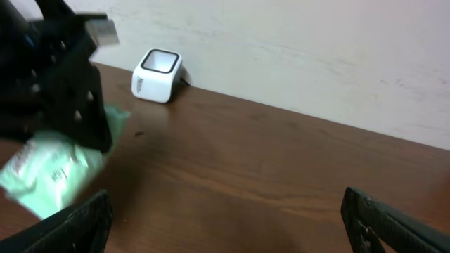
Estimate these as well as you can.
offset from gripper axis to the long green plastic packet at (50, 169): left by 131 millimeters, down by 31 millimeters
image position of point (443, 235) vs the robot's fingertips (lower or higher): lower
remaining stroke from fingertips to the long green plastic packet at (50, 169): 69 millimeters
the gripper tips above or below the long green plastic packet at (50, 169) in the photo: below
